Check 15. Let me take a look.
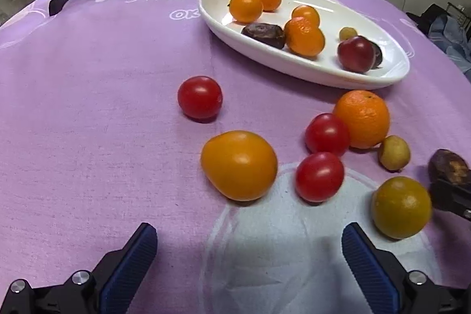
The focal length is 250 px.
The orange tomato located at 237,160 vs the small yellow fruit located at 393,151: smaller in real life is the small yellow fruit.
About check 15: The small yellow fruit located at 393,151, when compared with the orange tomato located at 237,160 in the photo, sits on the right.
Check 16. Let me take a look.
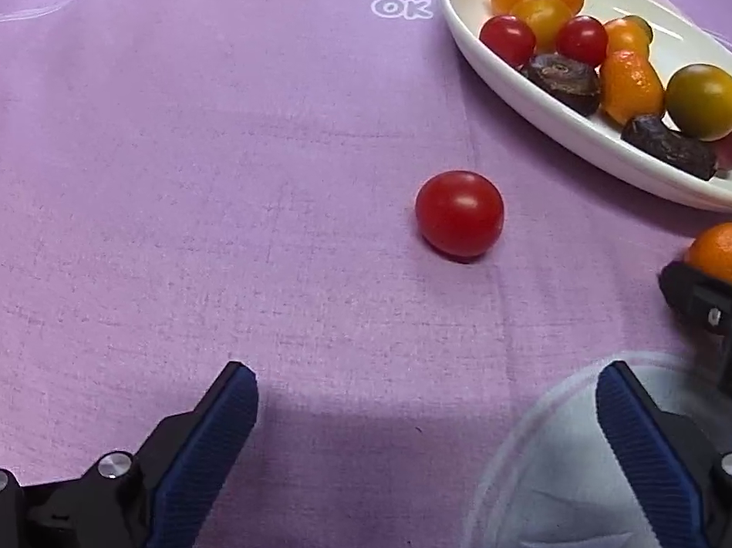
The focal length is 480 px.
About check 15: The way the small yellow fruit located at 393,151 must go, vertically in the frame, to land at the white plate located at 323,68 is up.
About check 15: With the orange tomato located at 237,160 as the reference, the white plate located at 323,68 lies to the right in the picture.
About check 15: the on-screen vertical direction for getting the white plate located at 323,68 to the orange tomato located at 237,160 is down
